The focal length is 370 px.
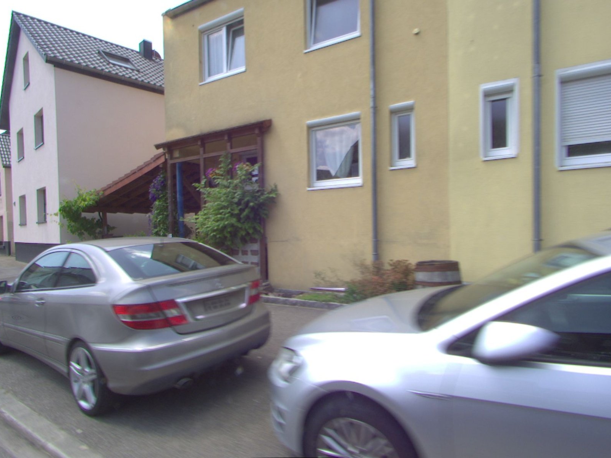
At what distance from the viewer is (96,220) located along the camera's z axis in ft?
43.5

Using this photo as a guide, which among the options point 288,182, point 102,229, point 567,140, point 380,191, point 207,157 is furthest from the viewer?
point 102,229

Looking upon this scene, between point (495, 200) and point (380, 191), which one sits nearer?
point (495, 200)

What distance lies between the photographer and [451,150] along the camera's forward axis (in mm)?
6393

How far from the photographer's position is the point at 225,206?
8233 millimetres

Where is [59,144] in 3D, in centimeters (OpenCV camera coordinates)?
(-832, -274, 1251)

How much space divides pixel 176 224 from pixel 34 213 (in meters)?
9.26

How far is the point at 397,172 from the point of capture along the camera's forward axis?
6.84m

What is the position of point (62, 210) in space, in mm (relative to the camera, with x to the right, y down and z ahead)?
(-7701, -581, 11655)

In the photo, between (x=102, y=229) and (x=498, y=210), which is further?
(x=102, y=229)

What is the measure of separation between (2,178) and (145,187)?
18.4 m

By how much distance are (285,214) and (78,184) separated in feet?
29.5

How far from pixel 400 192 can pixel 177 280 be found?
4853 millimetres

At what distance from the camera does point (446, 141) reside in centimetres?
642

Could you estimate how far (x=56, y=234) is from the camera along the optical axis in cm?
1286

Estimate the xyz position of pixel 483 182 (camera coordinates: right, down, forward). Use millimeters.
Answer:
(2881, -721, 6172)

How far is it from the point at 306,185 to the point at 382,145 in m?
1.75

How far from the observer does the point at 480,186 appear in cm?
620

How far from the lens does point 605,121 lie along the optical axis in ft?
18.1

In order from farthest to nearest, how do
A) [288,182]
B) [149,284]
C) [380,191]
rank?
[288,182]
[380,191]
[149,284]

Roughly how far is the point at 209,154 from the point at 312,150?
2.69m

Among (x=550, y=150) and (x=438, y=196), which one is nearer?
(x=550, y=150)

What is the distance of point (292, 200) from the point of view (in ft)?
26.2
